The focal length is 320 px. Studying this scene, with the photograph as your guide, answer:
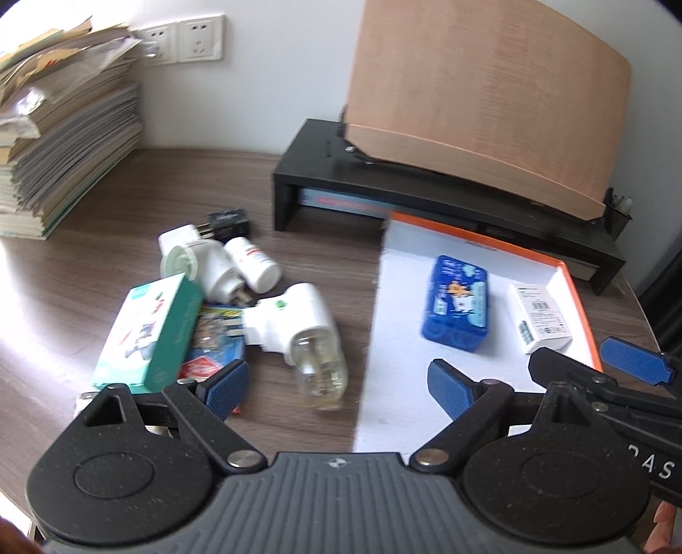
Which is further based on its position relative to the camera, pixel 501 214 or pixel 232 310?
pixel 501 214

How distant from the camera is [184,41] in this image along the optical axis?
0.346 m

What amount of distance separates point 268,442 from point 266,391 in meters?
0.041

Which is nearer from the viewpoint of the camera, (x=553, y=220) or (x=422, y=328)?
(x=422, y=328)

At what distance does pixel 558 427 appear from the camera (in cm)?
6.1

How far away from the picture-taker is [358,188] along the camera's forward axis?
309 millimetres

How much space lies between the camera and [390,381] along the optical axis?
0.251 meters

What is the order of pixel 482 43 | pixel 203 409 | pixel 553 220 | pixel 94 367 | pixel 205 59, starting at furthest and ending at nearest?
1. pixel 205 59
2. pixel 553 220
3. pixel 482 43
4. pixel 94 367
5. pixel 203 409

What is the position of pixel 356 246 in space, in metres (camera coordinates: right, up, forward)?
(0.019, 0.050, 0.357)

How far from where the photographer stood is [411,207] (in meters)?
0.362

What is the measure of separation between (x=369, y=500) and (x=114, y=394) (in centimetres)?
8.3

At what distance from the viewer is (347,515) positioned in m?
0.045

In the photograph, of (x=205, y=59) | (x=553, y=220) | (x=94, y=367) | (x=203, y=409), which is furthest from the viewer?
(x=205, y=59)

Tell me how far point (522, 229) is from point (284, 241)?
0.272 meters

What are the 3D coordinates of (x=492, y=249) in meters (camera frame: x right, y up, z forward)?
(0.176, 0.048, 0.332)

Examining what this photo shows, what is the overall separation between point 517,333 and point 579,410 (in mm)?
254

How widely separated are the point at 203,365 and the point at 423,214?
27.0 cm

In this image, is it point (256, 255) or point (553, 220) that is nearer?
point (256, 255)

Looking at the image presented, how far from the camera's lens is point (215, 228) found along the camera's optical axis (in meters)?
0.321

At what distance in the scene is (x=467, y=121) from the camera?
1.021 ft

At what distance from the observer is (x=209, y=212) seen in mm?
369

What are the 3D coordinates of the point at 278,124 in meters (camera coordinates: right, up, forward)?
(-0.100, 0.273, 0.464)

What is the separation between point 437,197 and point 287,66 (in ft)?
1.033
